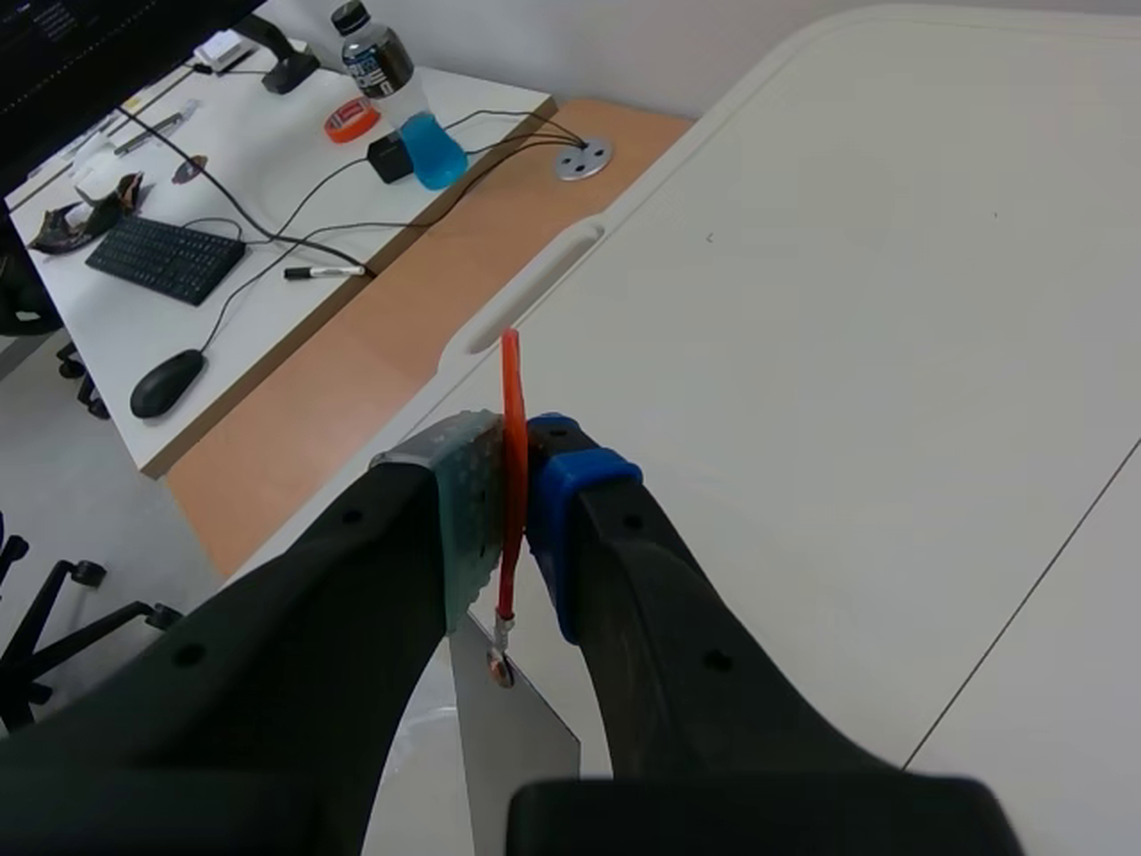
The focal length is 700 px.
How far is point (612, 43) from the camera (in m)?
0.79
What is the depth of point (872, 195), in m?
0.34
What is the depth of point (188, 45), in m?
1.06
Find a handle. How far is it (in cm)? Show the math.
Position in the image: (576, 239)
Edges: (443, 368), (600, 217)
Size in pixels = sqrt((600 - 443)^2 + (368 - 217)^2) = 218 px
Actual size ≈ 12.7 cm
Depth = focal length * actual size / size in pixels = 700 * 12.7 / 218 = 40.8 cm
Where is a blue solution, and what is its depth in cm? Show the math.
Position in the image: (437, 156)
Edges: (405, 123), (455, 181)
Size in pixels = sqrt((455 - 405)^2 + (181 - 123)^2) = 77 px
Actual size ≈ 8.9 cm
Depth = focal length * actual size / size in pixels = 700 * 8.9 / 77 = 80.9 cm
